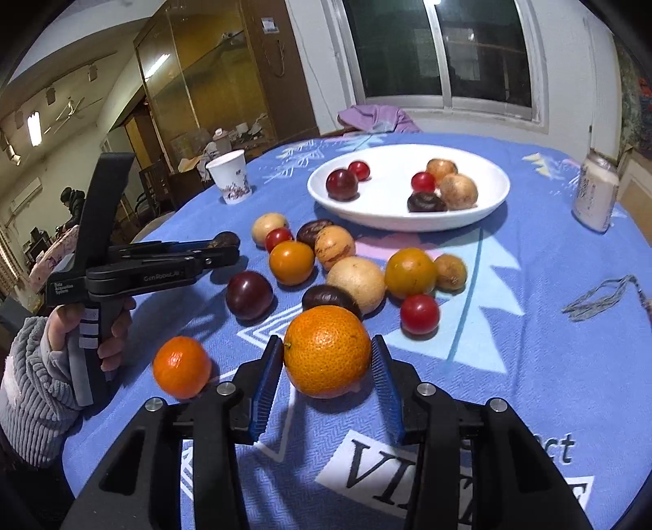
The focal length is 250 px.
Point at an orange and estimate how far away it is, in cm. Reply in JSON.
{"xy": [327, 345], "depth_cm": 10.8}
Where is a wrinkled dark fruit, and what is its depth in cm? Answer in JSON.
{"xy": [422, 201], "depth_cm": 22.1}
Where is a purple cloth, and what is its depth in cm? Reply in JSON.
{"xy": [372, 118], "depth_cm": 99.5}
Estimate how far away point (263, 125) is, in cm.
120.5
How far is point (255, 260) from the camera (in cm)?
26.1
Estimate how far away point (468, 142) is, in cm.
43.3
